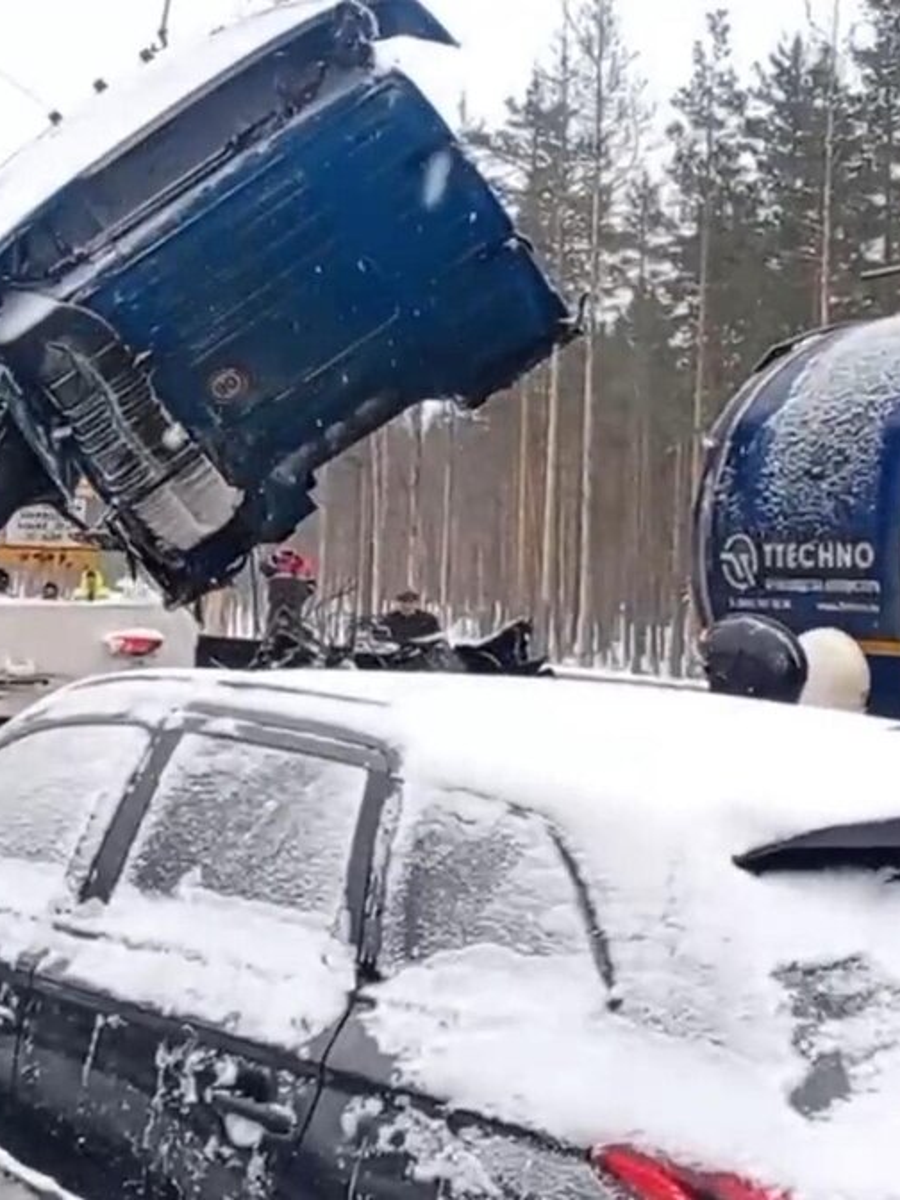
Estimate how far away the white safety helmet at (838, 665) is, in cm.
602.7
